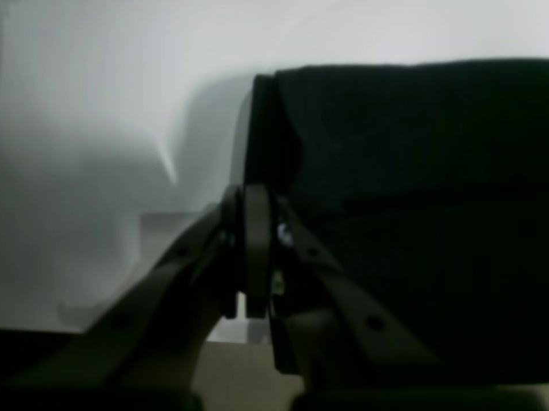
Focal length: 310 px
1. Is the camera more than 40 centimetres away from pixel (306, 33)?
No.
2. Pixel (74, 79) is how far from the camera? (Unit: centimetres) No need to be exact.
Roughly 17 centimetres.
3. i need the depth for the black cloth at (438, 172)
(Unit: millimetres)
Roughly 171 millimetres.
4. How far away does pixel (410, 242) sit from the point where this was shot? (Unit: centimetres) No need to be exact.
Roughly 17 centimetres.
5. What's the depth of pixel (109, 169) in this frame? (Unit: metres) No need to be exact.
Roughly 0.18 metres.
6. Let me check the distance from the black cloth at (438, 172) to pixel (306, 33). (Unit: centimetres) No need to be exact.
Roughly 10 centimetres.
